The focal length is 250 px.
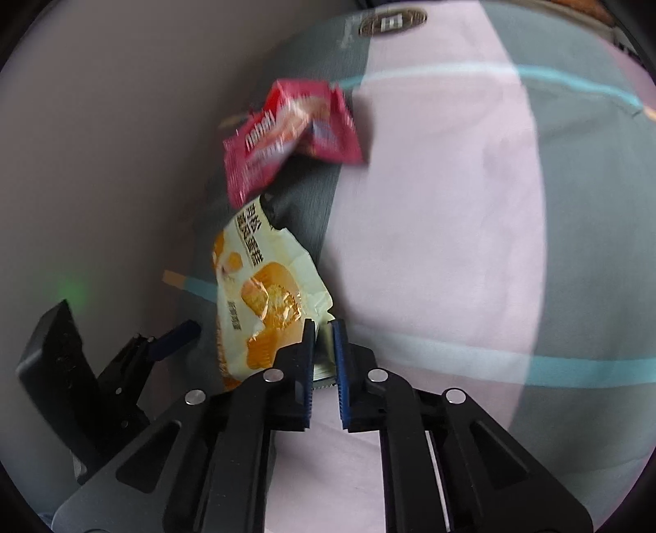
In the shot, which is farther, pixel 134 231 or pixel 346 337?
pixel 134 231

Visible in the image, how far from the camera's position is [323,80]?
0.200m

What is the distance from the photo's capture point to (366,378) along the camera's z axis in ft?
0.257

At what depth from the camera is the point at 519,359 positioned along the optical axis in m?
0.089

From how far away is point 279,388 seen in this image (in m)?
0.076

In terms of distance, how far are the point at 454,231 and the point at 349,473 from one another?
15.4 cm

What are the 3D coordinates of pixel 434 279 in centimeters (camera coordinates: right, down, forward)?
(5.7, 0.7, 12.1)

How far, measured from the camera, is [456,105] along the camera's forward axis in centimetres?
13.0

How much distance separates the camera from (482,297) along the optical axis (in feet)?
0.350

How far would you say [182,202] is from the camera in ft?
0.897

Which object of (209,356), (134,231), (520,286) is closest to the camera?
(520,286)

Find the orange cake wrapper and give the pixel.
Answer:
(263, 304)

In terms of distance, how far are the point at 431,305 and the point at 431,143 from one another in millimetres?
99

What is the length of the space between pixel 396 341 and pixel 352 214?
0.080 metres

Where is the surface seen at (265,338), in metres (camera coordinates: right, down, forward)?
(-0.033, 0.042, 0.137)

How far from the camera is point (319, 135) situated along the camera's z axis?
0.139 m

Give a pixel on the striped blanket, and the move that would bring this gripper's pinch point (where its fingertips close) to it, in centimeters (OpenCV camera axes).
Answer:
(450, 205), offset (6.9, -6.9, -0.5)

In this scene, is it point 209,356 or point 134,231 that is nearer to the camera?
point 209,356

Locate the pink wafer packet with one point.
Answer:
(286,135)

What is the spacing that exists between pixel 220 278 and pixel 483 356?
0.166 meters
